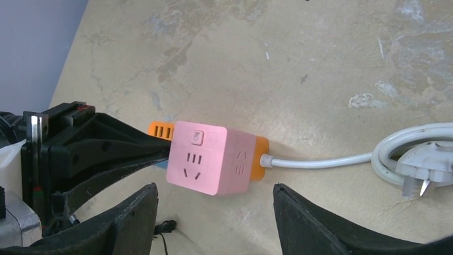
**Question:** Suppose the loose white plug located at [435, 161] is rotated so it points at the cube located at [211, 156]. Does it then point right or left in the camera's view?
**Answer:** left

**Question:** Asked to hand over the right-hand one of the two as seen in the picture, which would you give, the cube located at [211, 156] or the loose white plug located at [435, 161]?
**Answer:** the loose white plug

